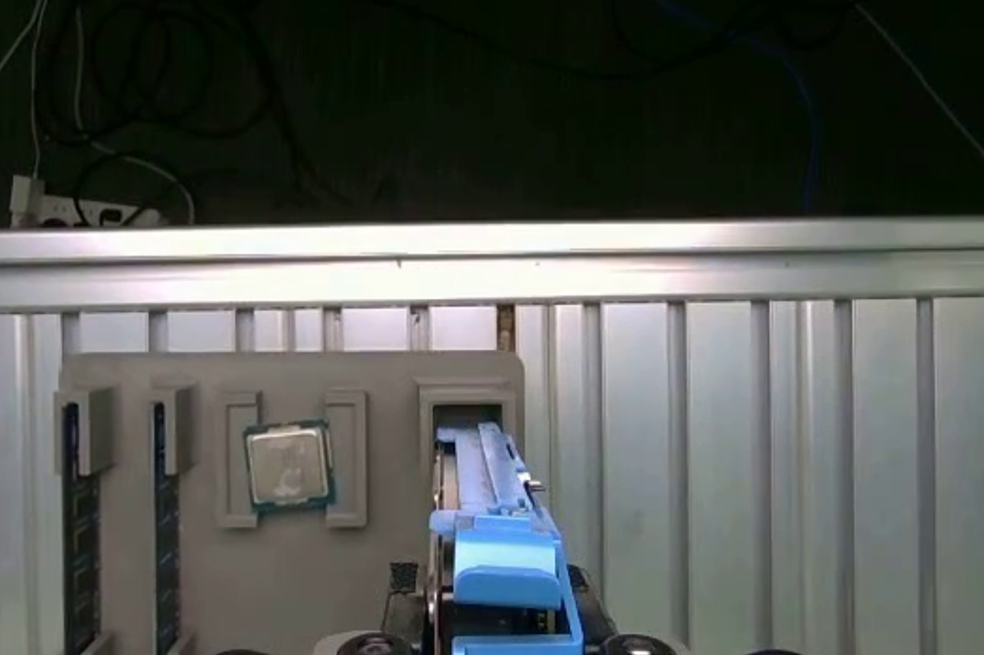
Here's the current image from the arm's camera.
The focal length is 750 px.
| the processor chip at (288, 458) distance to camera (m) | 0.32 |
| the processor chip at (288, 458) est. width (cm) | 3 |
